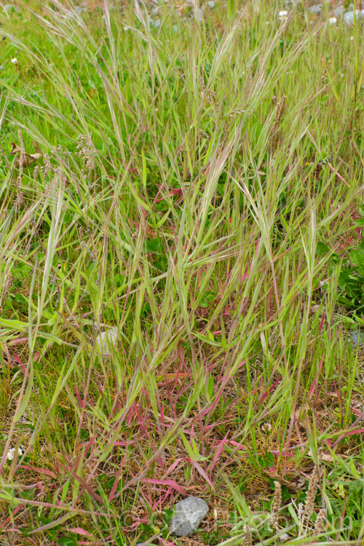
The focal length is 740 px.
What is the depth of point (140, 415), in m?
0.95
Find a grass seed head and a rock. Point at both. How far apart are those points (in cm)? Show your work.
Grass seed head: at (311, 493), depth ~ 78.0 cm
Rock: at (188, 516), depth ~ 88.7 cm
Difference across the image ~ 14.2 cm
Depth difference = 88.7 - 78.0 = 10.7 cm
Total distance = sqrt(difference across the image**2 + depth difference**2) = sqrt(14.2**2 + 10.7**2) = 17.8 cm
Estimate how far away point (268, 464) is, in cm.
92.3
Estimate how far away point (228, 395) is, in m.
1.04
